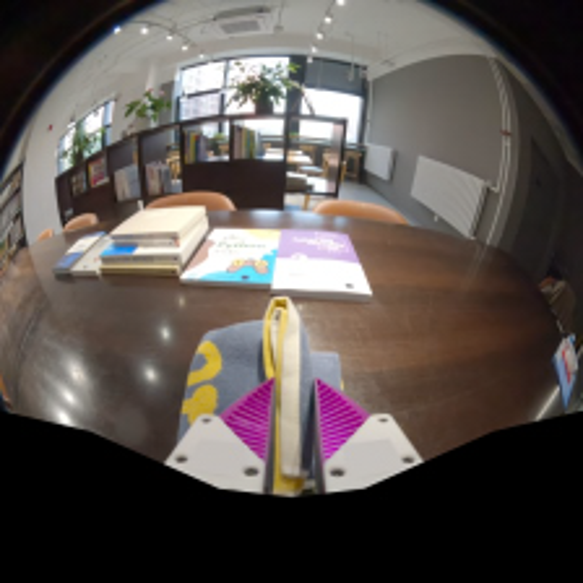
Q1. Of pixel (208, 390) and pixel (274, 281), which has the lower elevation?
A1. Pixel (274, 281).

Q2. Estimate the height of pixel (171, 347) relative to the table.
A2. 0.0 centimetres.

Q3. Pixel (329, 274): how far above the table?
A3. 1.7 centimetres.

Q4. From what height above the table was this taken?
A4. 26.9 centimetres.

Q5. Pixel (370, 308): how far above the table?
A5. 0.0 centimetres.

